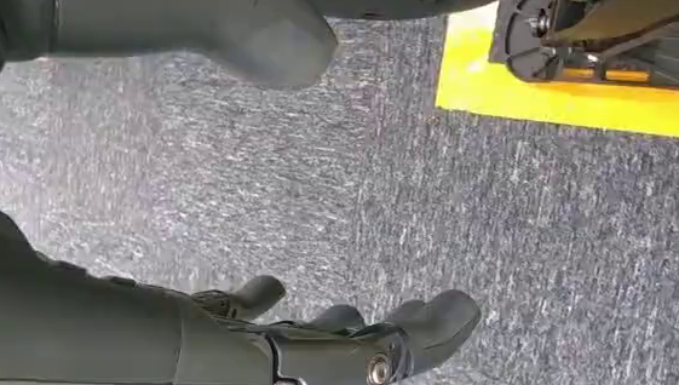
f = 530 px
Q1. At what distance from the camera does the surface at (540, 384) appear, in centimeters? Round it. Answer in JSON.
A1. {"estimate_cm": 56}

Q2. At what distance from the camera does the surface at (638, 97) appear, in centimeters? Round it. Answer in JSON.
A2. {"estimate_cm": 51}

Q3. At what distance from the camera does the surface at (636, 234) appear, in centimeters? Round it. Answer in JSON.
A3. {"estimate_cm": 51}

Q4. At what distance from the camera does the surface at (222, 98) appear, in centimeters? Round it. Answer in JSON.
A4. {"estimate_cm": 85}

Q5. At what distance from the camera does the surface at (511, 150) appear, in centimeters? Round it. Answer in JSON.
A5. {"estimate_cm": 58}

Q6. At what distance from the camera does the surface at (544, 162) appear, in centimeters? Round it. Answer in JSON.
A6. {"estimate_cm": 56}

